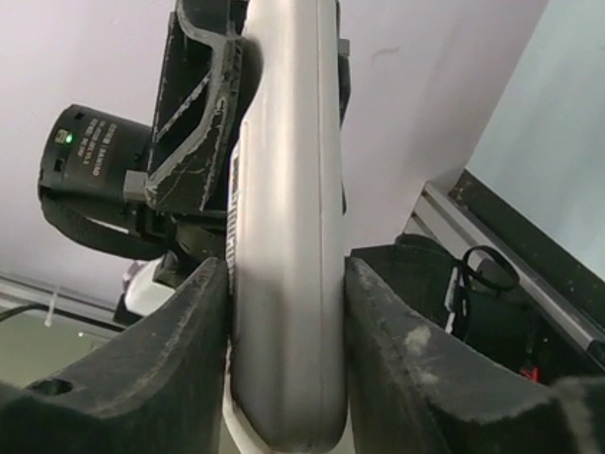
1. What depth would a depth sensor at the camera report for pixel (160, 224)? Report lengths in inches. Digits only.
13.2
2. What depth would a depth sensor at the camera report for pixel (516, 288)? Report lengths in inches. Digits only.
19.7
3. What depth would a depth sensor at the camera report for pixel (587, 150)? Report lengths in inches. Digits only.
19.4
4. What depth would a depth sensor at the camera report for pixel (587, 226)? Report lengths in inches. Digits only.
18.3
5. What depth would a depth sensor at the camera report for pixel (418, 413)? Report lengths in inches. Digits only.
2.8
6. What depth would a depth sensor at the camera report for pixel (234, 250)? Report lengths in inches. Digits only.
5.6
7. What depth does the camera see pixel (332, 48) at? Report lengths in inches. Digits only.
5.9
